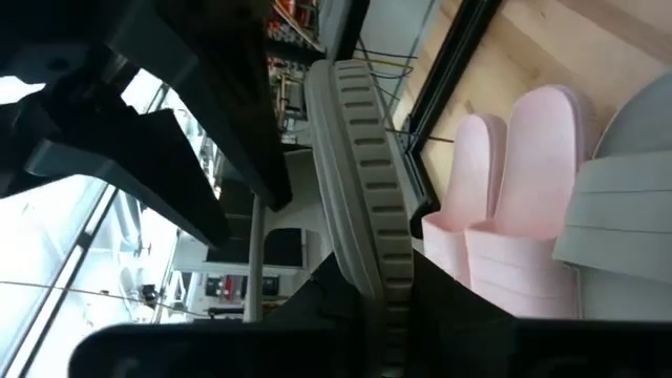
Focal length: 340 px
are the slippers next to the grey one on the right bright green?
No, they're pale pink
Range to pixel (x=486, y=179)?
Estimated at 365 millimetres.
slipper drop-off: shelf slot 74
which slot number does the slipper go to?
Slot 74
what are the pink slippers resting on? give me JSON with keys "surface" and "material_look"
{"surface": "flat tabletop-like surface", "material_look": "light wood"}
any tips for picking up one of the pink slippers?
Pinch one side edge gently
